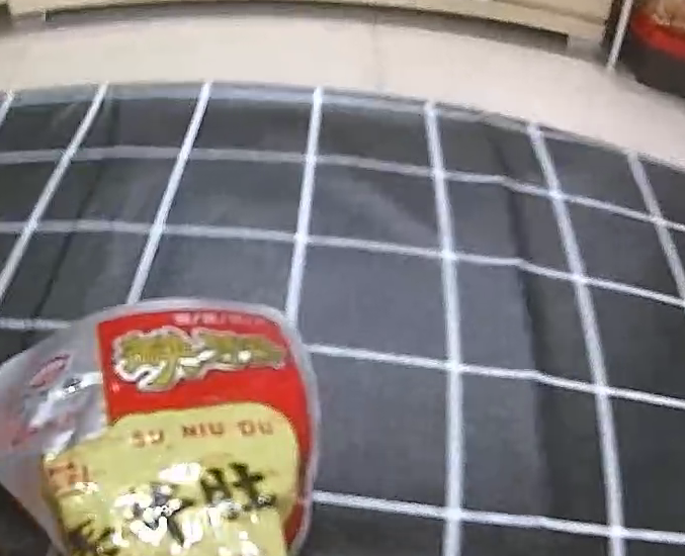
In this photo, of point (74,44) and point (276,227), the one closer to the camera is point (276,227).
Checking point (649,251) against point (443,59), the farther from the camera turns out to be point (443,59).
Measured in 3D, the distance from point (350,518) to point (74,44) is 1.332 m.
